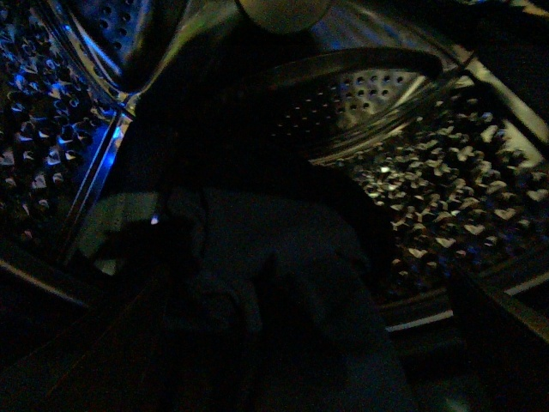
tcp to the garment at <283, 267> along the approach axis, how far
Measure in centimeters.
Roughly 12.3cm.
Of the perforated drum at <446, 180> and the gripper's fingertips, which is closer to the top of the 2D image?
The perforated drum at <446, 180>.
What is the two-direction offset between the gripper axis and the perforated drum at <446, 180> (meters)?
Right: 0.194m, down: 0.103m.
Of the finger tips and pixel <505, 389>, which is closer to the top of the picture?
The finger tips.
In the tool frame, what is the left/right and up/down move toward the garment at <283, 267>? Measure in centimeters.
Left: 0.3cm, down: 9.9cm.
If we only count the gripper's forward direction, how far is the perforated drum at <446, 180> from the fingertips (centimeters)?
Roughly 28.7cm.
